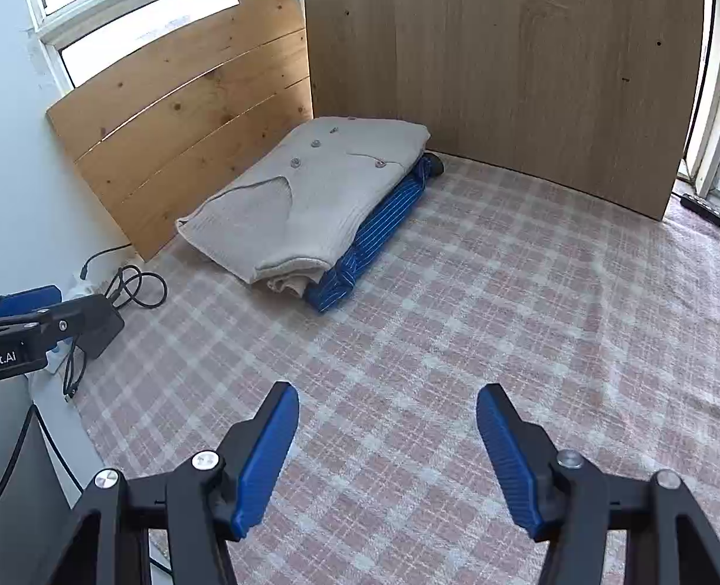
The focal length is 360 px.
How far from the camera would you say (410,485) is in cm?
23.3

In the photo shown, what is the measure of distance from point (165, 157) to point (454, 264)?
1.369 ft

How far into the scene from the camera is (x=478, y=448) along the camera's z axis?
0.786ft

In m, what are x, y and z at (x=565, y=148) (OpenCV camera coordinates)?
(0.249, -0.178, 0.369)

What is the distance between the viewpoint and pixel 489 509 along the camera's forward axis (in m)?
0.208

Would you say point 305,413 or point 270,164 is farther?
point 270,164

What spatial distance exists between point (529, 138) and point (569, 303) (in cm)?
22.5

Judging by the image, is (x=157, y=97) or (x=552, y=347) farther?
(x=157, y=97)

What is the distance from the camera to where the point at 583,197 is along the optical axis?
1.270ft

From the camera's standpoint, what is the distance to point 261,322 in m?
0.362

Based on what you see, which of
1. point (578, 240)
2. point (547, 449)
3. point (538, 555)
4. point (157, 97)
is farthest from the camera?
point (157, 97)

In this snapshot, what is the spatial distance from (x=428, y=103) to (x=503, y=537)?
1.642 ft

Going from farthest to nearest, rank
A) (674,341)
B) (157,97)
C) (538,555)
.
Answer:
(157,97) > (674,341) > (538,555)

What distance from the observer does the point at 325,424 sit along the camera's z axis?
0.281 m

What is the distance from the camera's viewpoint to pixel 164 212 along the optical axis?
46.3 cm

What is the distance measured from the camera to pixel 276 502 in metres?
0.245

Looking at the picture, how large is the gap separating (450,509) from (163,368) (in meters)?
0.315

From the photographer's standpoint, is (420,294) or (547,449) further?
(420,294)

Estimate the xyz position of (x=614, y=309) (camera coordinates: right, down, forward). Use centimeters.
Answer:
(24.1, 1.6, 28.5)

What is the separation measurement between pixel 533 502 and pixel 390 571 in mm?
196

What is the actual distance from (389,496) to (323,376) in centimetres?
12.0

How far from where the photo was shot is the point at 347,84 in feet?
1.660

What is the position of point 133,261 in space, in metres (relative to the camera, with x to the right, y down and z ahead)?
(-0.354, -0.048, 0.486)
